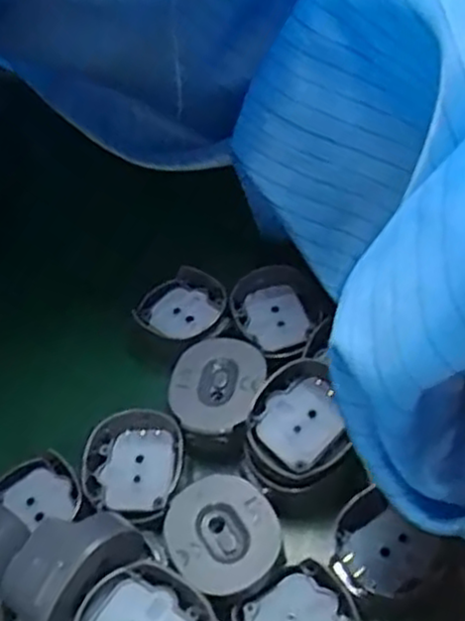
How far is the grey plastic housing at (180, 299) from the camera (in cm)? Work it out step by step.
Edge pixels: (133, 311), (226, 310)
Actual span ≈ 2.7 cm
Span in pixels = sqrt((226 - 133)^2 + (311 - 310)^2) = 93 px
Focal length ≈ 730 px
Depth = focal length * actual span / span in pixels = 730 * 2.7 / 93 = 21.2 cm
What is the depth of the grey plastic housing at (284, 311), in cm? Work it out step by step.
Edge pixels: (240, 279), (306, 342)
Actual span ≈ 2.6 cm
Span in pixels = sqrt((306 - 240)^2 + (342 - 279)^2) = 91 px
Depth = focal length * actual span / span in pixels = 730 * 2.6 / 91 = 20.9 cm
